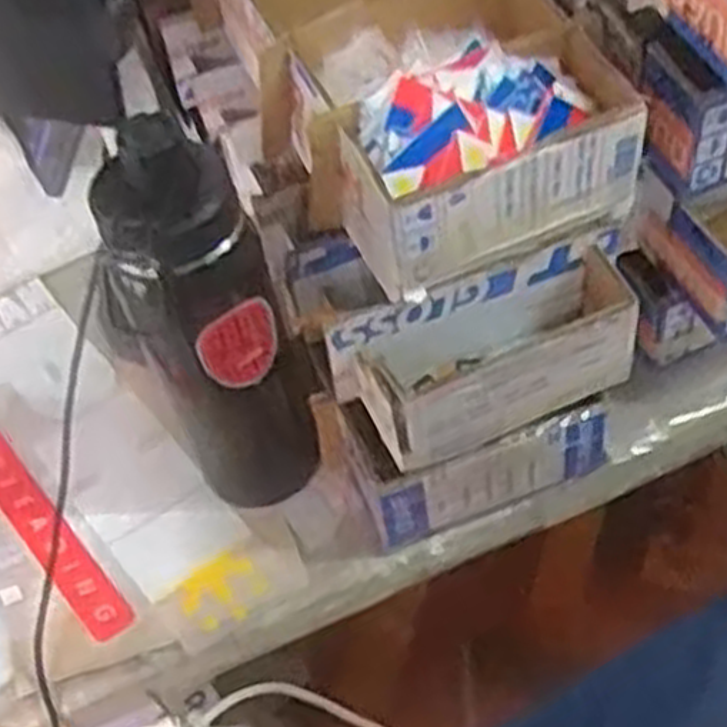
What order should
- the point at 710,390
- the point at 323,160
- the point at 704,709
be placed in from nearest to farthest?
1. the point at 704,709
2. the point at 323,160
3. the point at 710,390

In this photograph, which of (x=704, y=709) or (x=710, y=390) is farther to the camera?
(x=710, y=390)

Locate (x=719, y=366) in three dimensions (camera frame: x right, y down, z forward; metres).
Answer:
(0.255, 0.001, 0.762)

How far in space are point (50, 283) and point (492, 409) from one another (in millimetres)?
421

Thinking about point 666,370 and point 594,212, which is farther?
point 666,370

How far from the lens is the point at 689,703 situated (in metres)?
0.475

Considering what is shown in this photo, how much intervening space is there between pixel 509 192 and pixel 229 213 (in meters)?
0.143

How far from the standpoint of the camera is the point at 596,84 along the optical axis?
25.08 inches

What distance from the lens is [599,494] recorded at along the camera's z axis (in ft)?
2.426

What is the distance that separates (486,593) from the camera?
145.0 cm

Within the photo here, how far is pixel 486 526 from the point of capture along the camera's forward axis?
71.7 centimetres

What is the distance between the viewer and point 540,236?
618 millimetres

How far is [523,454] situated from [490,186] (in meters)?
0.184

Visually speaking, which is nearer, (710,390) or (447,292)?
(447,292)

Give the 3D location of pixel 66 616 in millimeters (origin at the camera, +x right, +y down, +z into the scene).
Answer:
(-181, 157, 696)

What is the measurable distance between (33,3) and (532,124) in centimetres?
28.4

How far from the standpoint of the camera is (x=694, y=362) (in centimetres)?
76.6

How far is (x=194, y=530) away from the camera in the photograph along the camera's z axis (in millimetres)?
736

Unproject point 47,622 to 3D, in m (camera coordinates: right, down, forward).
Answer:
(-0.191, 0.159, 0.693)

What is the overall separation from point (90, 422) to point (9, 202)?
170 mm

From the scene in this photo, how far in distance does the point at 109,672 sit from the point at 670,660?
0.355 metres

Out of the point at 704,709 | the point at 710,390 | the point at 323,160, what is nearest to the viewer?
the point at 704,709

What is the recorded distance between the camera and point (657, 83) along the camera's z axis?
2.052 ft
